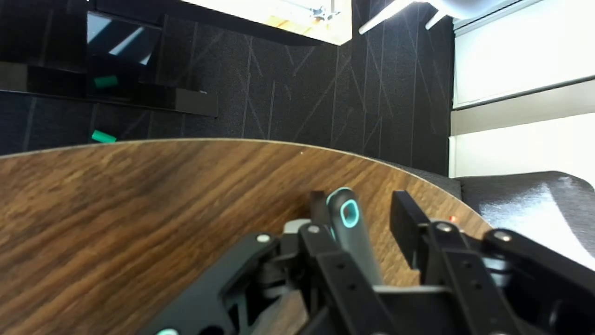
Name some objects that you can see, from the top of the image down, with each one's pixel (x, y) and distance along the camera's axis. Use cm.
- black metal stand: [119, 49]; 61.6 cm
- green block: [111, 81]; 102.2 cm
- green block: [97, 136]; 104.5 cm
- gray chair: [555, 210]; 113.2 cm

